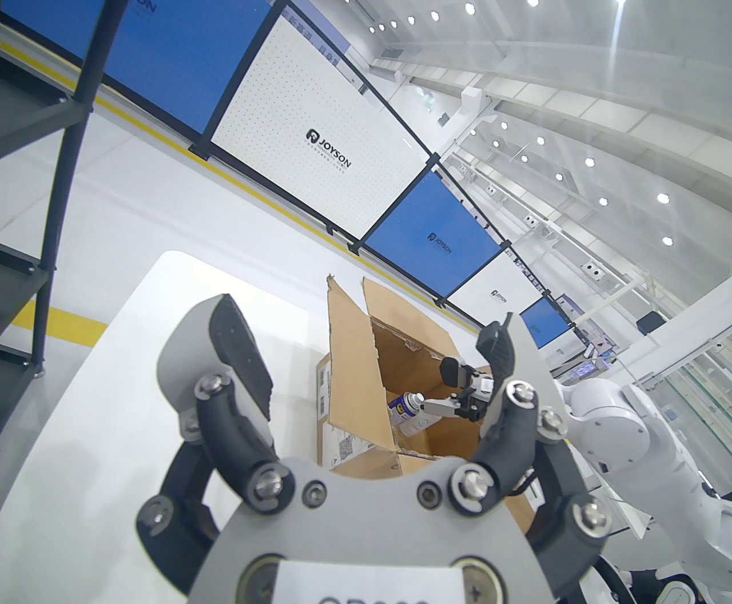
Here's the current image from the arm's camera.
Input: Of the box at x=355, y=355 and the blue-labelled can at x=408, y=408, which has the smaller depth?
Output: That would be the box.
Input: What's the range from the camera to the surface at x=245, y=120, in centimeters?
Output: About 190.6 cm.
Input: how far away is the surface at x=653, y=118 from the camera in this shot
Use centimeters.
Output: That's 418.6 cm.
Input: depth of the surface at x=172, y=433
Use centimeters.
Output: Roughly 31.3 cm from the viewpoint.
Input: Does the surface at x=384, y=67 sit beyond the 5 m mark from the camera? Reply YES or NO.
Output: YES.
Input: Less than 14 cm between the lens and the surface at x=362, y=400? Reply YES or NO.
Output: NO.
